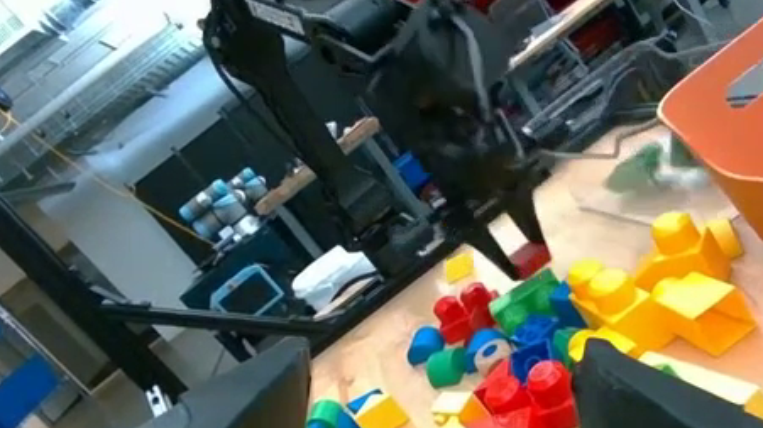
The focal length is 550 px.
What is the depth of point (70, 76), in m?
3.76
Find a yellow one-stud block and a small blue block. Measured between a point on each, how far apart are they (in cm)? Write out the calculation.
Yellow one-stud block: at (702, 301), depth: about 31.9 cm
Small blue block: at (428, 344), depth: about 54.5 cm
Gap across the image: about 15.8 cm
Depth gap = 54.5 - 31.9 = 22.6 cm
Straight-line distance = sqrt(gap across the image^2 + depth gap^2) = sqrt(15.8^2 + 22.6^2) = 27.6 cm
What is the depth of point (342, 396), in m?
0.61
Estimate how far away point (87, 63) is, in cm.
377.5
